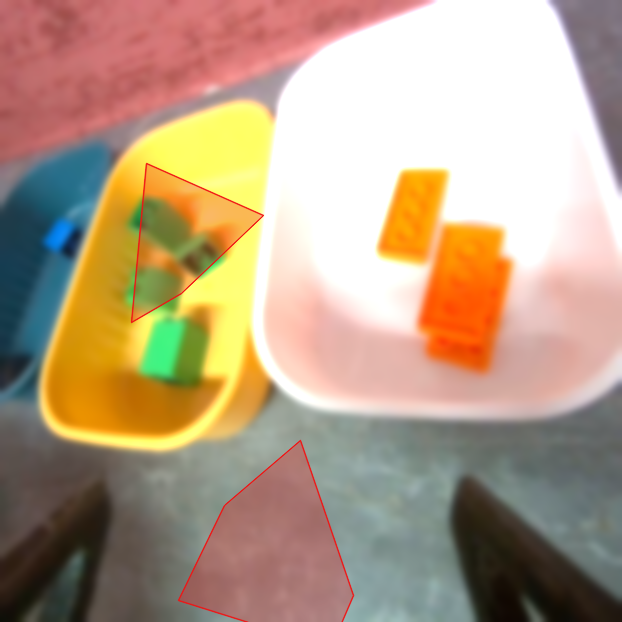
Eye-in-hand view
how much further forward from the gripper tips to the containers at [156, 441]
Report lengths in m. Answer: 0.074 metres
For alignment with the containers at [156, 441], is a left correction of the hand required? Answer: yes
